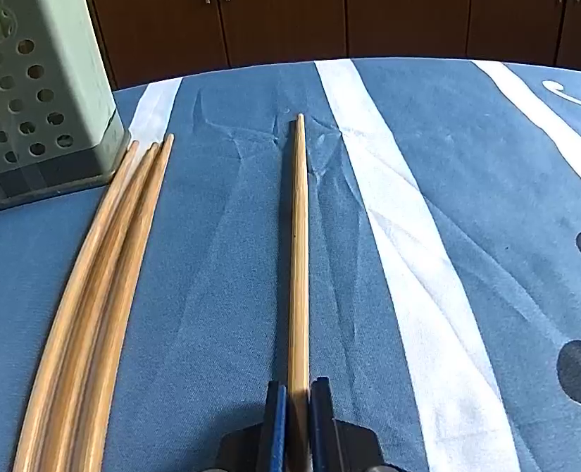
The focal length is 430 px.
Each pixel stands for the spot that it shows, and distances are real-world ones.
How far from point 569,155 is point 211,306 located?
0.716 ft

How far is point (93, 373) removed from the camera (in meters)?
0.136

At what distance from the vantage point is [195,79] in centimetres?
31.6

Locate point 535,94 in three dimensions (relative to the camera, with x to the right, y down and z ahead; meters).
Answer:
(0.183, -0.113, 0.280)

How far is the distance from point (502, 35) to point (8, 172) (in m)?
1.527

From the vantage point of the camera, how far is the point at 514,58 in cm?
132.2

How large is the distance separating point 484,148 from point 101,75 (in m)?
0.218

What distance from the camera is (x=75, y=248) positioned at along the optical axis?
0.620ft

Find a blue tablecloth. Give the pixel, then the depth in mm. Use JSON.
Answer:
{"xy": [510, 251], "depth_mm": 165}

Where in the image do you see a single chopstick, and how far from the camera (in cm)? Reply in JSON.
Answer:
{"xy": [297, 251], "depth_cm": 17.0}

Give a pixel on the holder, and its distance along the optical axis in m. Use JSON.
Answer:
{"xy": [3, 110], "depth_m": 0.184}

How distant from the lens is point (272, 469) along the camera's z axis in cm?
7.9

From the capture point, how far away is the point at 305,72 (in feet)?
1.006

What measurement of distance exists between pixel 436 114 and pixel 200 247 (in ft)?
0.548

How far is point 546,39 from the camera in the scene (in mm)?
1254

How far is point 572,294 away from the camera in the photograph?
14.6 centimetres

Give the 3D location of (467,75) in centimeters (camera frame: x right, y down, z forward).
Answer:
(13.4, -12.7, 30.1)

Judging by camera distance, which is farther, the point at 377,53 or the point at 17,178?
the point at 377,53

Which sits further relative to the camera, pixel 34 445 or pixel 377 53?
pixel 377 53

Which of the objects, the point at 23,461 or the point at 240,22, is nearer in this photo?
the point at 23,461
